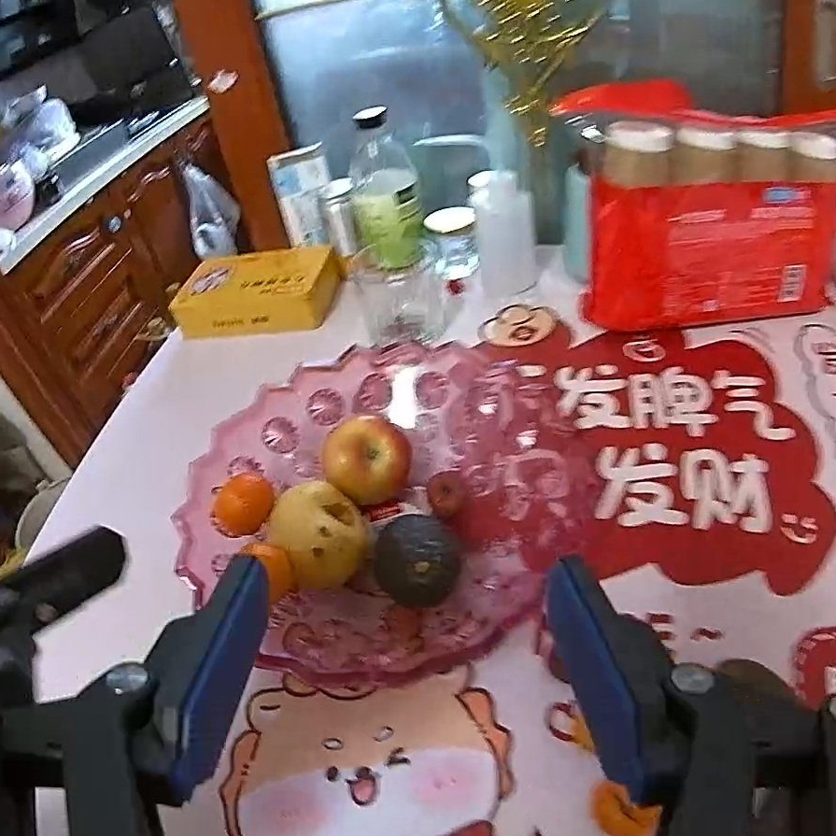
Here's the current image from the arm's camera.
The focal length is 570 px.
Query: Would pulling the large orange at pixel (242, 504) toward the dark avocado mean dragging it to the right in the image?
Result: yes
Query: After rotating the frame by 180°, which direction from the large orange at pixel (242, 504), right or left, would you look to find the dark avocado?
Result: left
